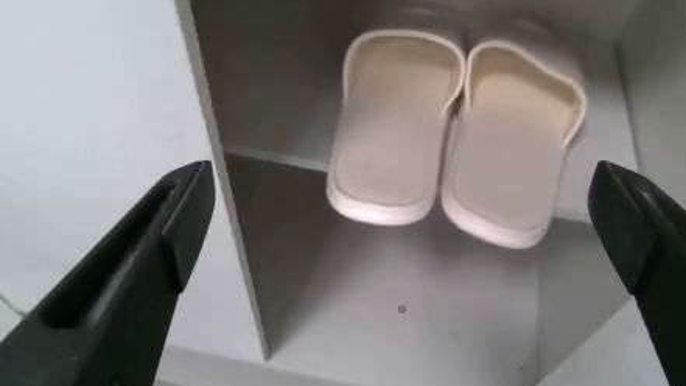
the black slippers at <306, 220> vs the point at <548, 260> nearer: no black slippers in view
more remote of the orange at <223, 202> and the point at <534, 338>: not in frame
camera proximity the point at <297, 39> vs the point at <565, 171>: the point at <565, 171>
white slippers (x, y): <459, 128>
